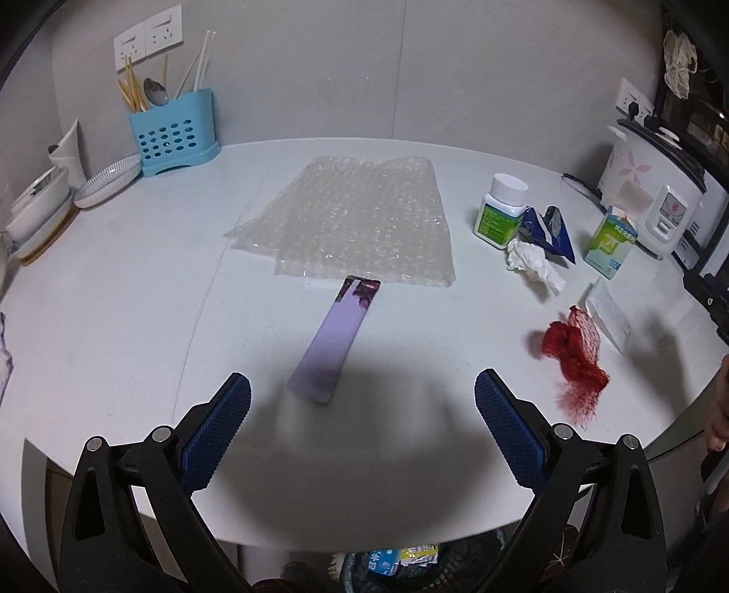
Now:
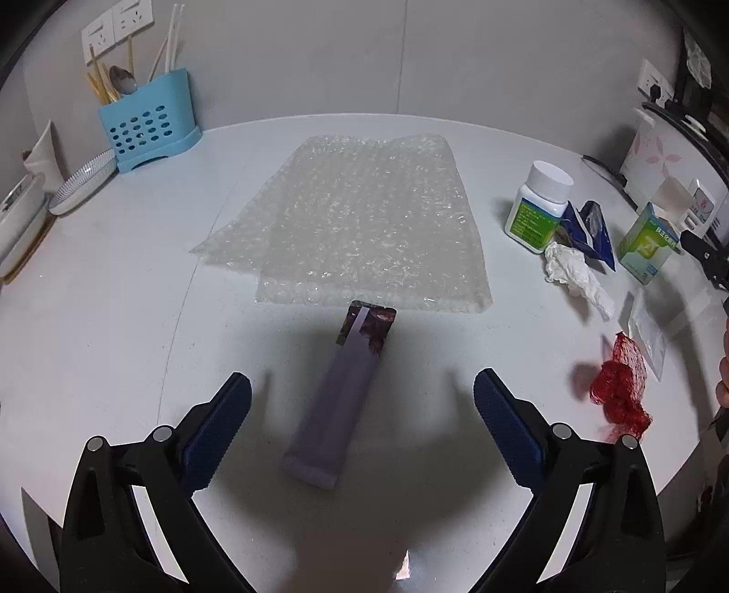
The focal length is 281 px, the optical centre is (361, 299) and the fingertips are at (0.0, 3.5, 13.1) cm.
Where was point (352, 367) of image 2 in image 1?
[346, 317]
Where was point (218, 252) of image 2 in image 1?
[244, 237]
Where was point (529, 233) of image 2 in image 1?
[492, 232]
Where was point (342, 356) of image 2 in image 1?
[338, 309]
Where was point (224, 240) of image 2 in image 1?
[249, 230]
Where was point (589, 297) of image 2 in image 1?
[543, 279]
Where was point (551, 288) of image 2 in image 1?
[512, 275]
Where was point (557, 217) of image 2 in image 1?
[514, 217]
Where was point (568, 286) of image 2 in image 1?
[527, 272]
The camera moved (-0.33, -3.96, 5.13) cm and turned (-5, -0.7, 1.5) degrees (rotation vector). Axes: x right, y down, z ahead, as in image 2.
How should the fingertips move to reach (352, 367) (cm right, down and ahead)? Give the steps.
Match in image 1: (346, 317)
Lens distortion: small
Corrected for the turn = (346, 317) rotated by (5, 0.7, -1.5) degrees = (350, 293)
Shift in y = 293 - 367 = -74 px
Pixels from centre = 293 - 299 = -6 px
Depth = (focal length * move down - pixels from centre * move ahead) / shift = (281 * (-3.96) - (-6) * 5.13) / (-74) = (-1112.76 - (-30.78)) / (-74) = -1081.98 / (-74) = 14.6 cm
Right of the camera = (x - centre x) * depth / focal length = (352 - 361) * 14.6 / 281 = -0.5 cm
Down from the camera = (y - centre y) * depth / focal length = (367 - 299) * 14.6 / 281 = 3.5 cm
From the fingertips = (right, down, depth) - fingertips = (-0.5, 3.5, 14.6) - (0.0, 3.5, 13.1) = (-0.5, 0.0, 1.5) cm
Between the fingers? maybe
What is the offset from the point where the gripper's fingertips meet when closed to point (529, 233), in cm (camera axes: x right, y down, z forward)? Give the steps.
Match in image 1: (492, 232)
Lens distortion: too large to triangulate
Depth by eye ≈ 19.4 cm
Right of the camera ≈ 13.6 cm
Down from the camera ≈ -5.4 cm
From the fingertips = (right, down, depth) - fingertips = (13.6, -5.4, 19.4) - (0.0, 3.5, 13.1) = (13.6, -8.9, 6.3) cm
Between the fingers? no
